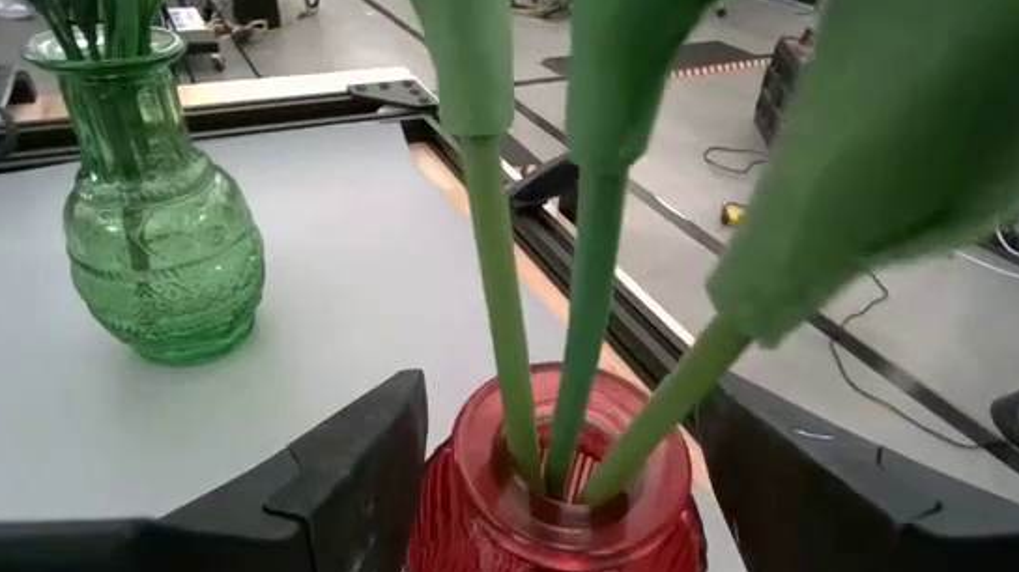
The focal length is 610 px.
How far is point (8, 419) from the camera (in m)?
0.245
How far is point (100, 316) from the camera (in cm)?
25.2
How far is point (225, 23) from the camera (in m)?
2.929
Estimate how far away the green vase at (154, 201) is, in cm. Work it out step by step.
Physical span ~ 12.9 cm
Edge pixels: (125, 60), (188, 364)
Span in pixels = sqrt((188 - 125)**2 + (364 - 60)**2) = 310 px
Depth = focal length * physical span / span in pixels = 610 * 12.9 / 310 = 25.4 cm
